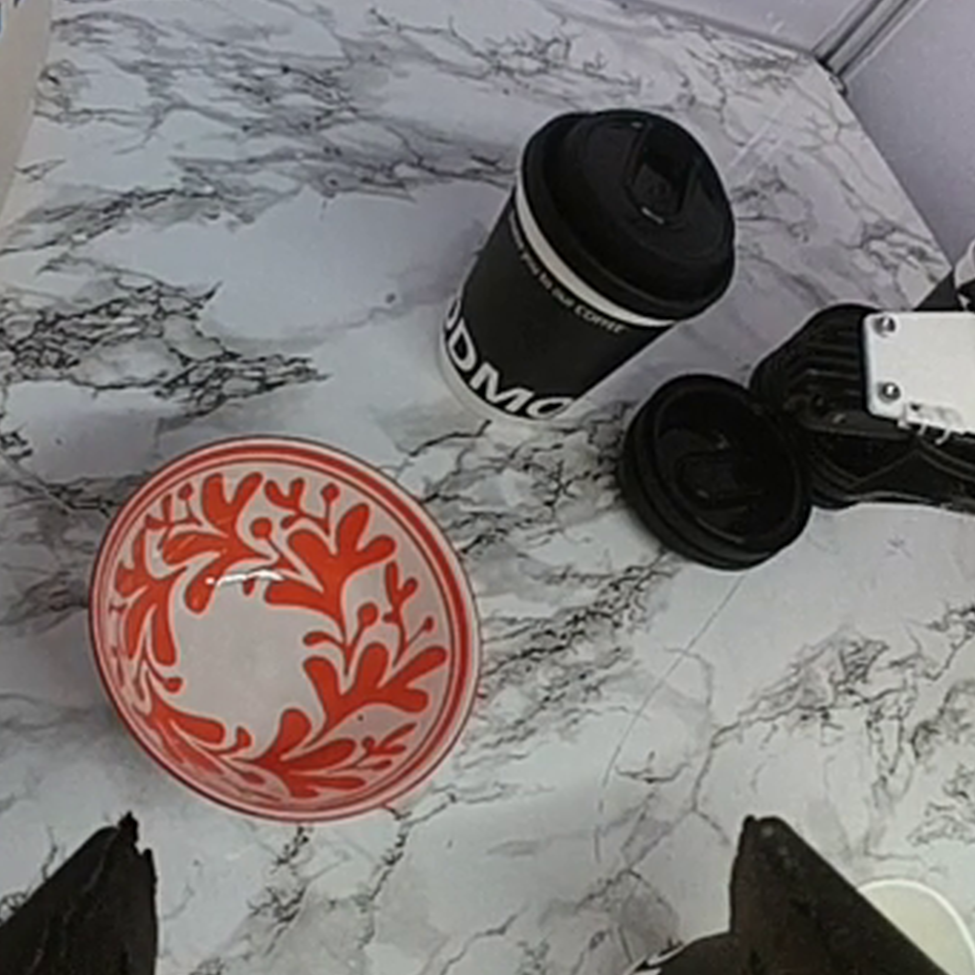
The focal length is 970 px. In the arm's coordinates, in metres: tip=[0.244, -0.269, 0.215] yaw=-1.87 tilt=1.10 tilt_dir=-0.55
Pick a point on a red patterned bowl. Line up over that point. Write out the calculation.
Red patterned bowl: at (284, 621)
Spot straight below the gripper: (148, 925)
Gap right in the image ~ 0.035 m
Gap up in the image ~ 0.102 m
Image right, in the arm's axes = (cos(yaw), sin(yaw)) = (cos(-1.87), sin(-1.87)) = (-0.295, -0.956)
Image up, in the arm's axes = (-sin(yaw), cos(yaw)) = (0.956, -0.295)
Move = gap right * image right + gap up * image up = 0.035 * (-0.295, -0.956) + 0.102 * (0.956, -0.295) = (0.087, -0.064) m
Target = tip + move = (0.244, -0.269) + (0.087, -0.064) = (0.331, -0.333) m
Length of the move = sqrt(0.087**2 + (-0.064)**2) = 0.108 m
Lined up before the move (within 0.02 m)? 0.108 >= 0.02, so no
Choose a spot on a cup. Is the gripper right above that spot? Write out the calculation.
Cup: at (607, 250)
Spot straight below the gripper: (148, 925)
Gap right in the image ~ 0.107 m
Gap up in the image ~ 0.207 m
Image right, in the arm's axes = (cos(yaw), sin(yaw)) = (cos(-1.87), sin(-1.87)) = (-0.295, -0.956)
Image up, in the arm's axes = (-sin(yaw), cos(yaw)) = (0.956, -0.295)
Move = gap right * image right + gap up * image up = 0.107 * (-0.295, -0.956) + 0.207 * (0.956, -0.295) = (0.166, -0.163) m
Target = tip + move = (0.244, -0.269) + (0.166, -0.163) = (0.410, -0.432) m
Length of the move = sqrt(0.166**2 + (-0.163)**2) = 0.233 m
Lined up (within 0.02 m)? 0.233 >= 0.02, so no
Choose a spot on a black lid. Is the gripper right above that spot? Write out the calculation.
Black lid: at (627, 198)
Spot straight below the gripper: (148, 925)
Gap right in the image ~ 0.114 m
Gap up in the image ~ 0.227 m
Image right, in the arm's axes = (cos(yaw), sin(yaw)) = (cos(-1.87), sin(-1.87)) = (-0.295, -0.956)
Image up, in the arm's axes = (-sin(yaw), cos(yaw)) = (0.956, -0.295)
Move = gap right * image right + gap up * image up = 0.114 * (-0.295, -0.956) + 0.227 * (0.956, -0.295) = (0.183, -0.176) m
Target = tip + move = (0.244, -0.269) + (0.183, -0.176) = (0.427, -0.445) m
Length of the move = sqrt(0.183**2 + (-0.176)**2) = 0.254 m
Lined up (within 0.02 m)? 0.254 >= 0.02, so no
